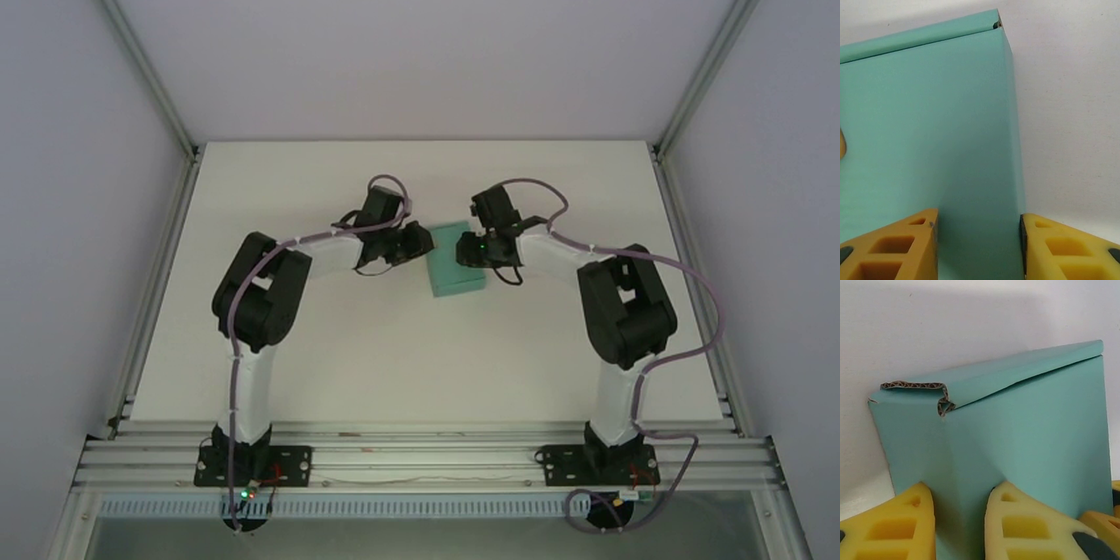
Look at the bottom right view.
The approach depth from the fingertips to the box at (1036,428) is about 0.7 inches.
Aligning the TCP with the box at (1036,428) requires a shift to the right.
